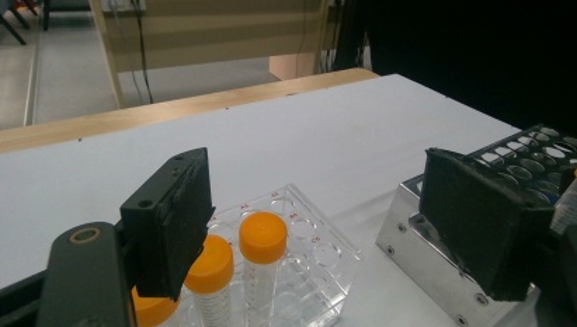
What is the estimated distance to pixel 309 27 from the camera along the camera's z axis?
172.6cm

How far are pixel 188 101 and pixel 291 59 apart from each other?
170.8cm

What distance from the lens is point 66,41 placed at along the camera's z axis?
2774mm

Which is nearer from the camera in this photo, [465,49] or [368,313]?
[368,313]

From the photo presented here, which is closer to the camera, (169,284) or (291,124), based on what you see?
(169,284)

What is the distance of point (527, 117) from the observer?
0.987m

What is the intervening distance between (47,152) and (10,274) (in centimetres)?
16.9

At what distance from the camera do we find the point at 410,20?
50.83 inches

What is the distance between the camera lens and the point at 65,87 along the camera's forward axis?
2015 mm

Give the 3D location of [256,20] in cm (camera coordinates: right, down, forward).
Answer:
(-16.8, -74.5, 157.1)

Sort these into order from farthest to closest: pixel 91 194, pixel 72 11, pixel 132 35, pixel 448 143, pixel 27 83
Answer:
pixel 72 11 → pixel 27 83 → pixel 132 35 → pixel 448 143 → pixel 91 194

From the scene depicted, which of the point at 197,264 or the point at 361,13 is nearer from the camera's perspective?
the point at 197,264

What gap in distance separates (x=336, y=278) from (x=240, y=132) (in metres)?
0.279

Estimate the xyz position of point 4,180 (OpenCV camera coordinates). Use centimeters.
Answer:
(-28.9, 1.7, 30.3)

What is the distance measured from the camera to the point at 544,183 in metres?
0.259

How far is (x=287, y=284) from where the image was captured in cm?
16.8

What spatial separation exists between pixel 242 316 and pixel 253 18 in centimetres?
163.6

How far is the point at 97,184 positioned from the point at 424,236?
31.5 centimetres

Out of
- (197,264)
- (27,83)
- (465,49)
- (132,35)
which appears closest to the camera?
(197,264)

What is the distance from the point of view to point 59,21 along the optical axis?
3308 millimetres

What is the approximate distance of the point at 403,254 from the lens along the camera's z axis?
256 millimetres

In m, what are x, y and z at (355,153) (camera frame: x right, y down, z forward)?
(0.088, -0.013, 0.399)

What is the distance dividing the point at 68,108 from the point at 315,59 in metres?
1.515
